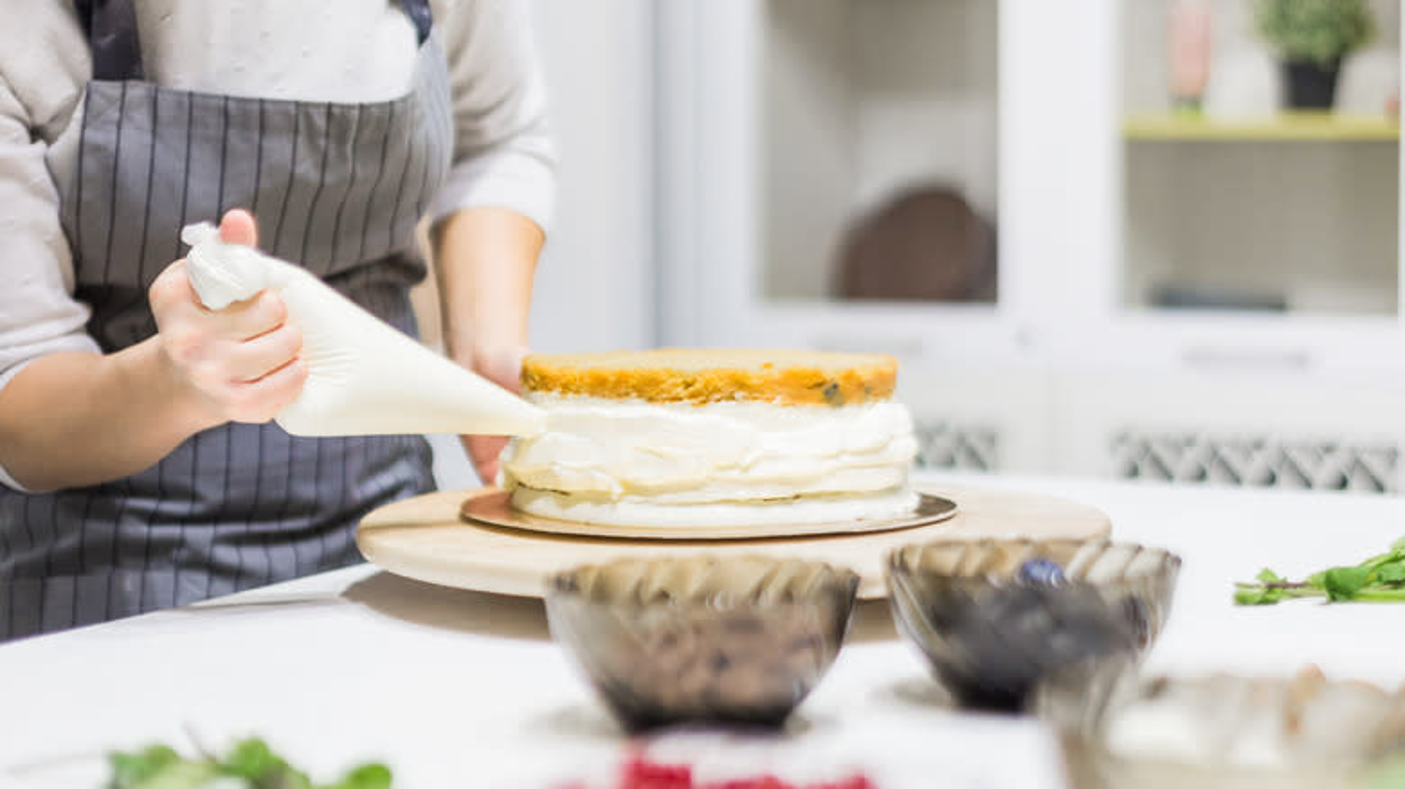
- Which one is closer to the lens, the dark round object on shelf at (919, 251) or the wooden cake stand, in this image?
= wooden cake stand
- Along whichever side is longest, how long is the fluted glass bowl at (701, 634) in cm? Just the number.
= 10.6
